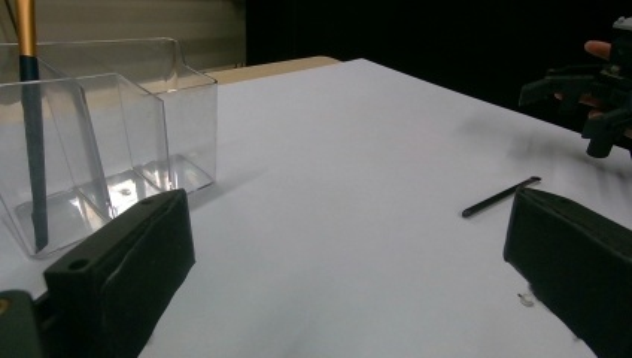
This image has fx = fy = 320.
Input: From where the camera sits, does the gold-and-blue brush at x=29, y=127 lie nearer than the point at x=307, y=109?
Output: Yes.
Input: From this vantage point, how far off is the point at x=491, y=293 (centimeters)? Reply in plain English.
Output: The depth of the point at x=491, y=293 is 22.7 centimeters.
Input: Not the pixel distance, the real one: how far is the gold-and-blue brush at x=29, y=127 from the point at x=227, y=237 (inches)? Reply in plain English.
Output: The segment joining the gold-and-blue brush at x=29, y=127 and the point at x=227, y=237 has a length of 4.8 inches.
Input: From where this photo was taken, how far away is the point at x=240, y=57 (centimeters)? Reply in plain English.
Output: The depth of the point at x=240, y=57 is 197.3 centimeters.
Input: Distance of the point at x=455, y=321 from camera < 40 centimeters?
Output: Yes.
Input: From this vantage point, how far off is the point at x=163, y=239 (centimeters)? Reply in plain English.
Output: The point at x=163, y=239 has a depth from the camera of 7.5 centimeters.
